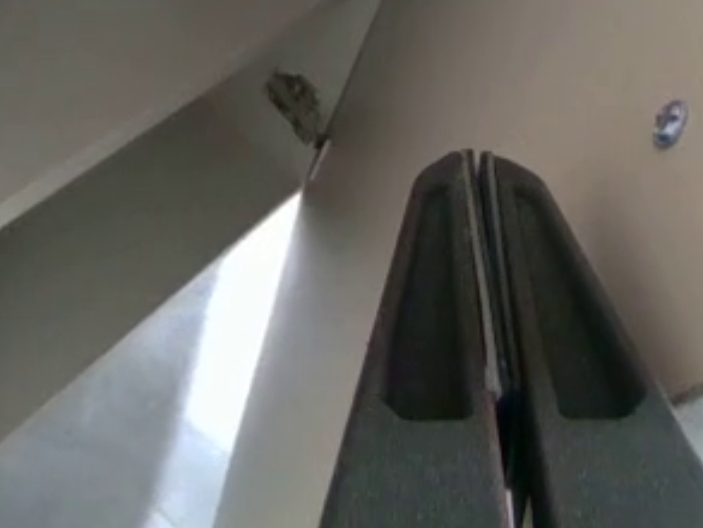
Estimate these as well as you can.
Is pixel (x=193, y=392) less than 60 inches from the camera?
Yes.
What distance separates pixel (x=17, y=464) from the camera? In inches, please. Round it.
About 27 inches.
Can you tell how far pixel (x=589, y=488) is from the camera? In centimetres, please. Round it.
About 7 centimetres.
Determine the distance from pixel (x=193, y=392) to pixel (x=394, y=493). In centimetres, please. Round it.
About 73 centimetres.
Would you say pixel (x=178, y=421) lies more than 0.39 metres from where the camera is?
Yes.
